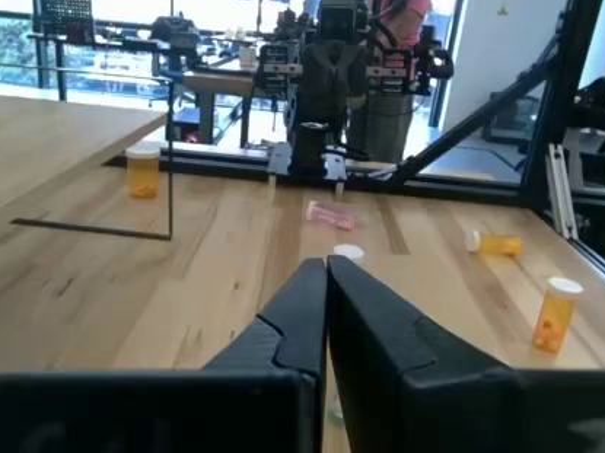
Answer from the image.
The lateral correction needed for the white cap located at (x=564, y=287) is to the right.
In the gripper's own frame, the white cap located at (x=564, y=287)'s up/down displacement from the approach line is 14.7 cm down.
